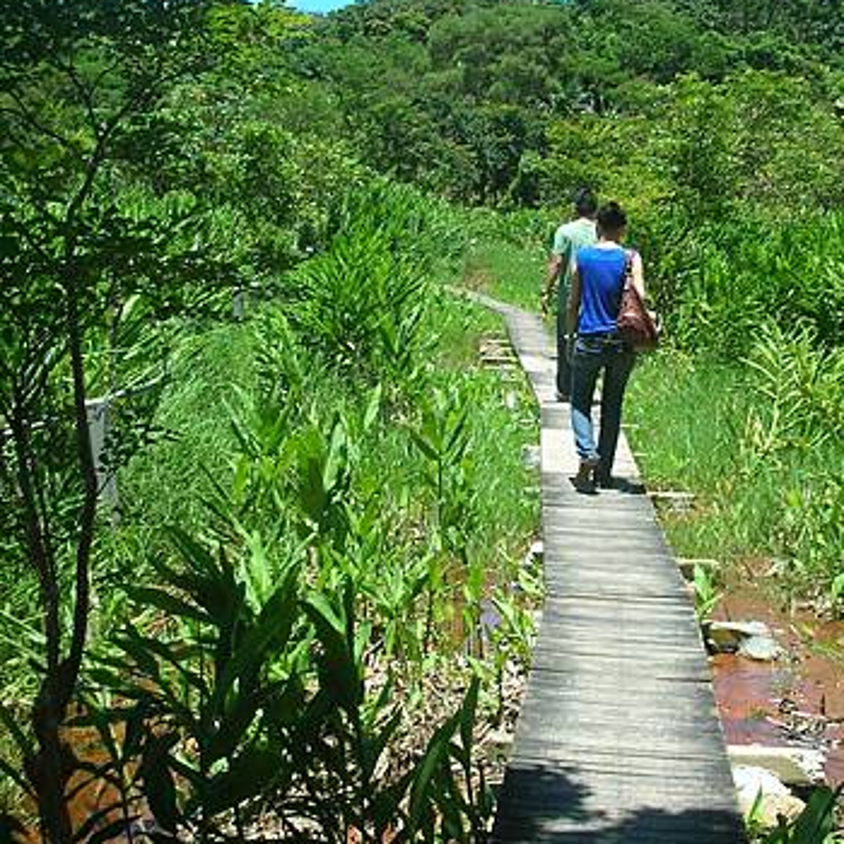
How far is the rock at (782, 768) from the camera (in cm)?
453.3
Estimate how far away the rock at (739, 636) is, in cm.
584.4
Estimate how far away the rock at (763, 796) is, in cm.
422.7
